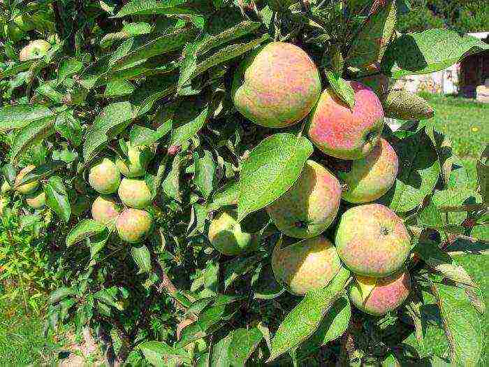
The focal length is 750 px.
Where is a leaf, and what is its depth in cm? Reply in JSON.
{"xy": [307, 316], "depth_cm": 64.5}
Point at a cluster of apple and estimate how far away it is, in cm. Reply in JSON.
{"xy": [319, 189], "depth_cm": 64.9}
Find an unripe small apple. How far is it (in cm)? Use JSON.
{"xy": [372, 240], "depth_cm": 66.7}
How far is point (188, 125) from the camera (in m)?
0.696
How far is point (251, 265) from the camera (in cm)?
88.7
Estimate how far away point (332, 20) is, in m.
0.643
